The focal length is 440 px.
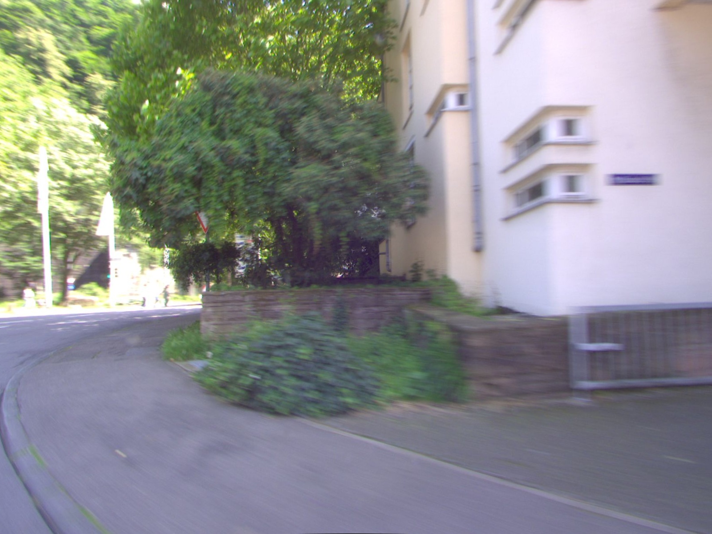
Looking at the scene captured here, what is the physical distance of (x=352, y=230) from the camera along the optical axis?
24.1 feet

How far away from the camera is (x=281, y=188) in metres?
8.22

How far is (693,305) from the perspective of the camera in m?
5.93

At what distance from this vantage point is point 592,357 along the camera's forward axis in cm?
472

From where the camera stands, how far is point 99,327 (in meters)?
13.3

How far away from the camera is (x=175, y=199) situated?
23.7 feet

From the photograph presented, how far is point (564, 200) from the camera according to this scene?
589cm

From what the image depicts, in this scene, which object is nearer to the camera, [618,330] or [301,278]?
[618,330]

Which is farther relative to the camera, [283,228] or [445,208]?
[283,228]

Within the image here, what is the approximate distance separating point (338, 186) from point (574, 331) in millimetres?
3968

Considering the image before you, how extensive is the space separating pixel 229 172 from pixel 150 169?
129 cm

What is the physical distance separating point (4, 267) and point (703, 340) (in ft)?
266

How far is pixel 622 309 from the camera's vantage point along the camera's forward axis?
584cm

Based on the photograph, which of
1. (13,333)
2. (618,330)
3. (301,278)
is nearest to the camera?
(618,330)

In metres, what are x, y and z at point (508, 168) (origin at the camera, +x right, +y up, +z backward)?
(2.52, 1.56, -7.26)

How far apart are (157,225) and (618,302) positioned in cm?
726

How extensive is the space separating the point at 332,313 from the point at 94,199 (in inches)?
1710

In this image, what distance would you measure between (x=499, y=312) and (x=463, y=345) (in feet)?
9.56

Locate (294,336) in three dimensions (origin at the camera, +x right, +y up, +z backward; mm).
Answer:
(-666, -718, -4686)

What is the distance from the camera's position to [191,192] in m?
7.80

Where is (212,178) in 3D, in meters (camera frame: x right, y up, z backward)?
(-2.48, 1.47, -7.54)

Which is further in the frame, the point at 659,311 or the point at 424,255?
the point at 424,255

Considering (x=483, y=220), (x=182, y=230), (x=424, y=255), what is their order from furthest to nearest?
(x=424, y=255), (x=483, y=220), (x=182, y=230)
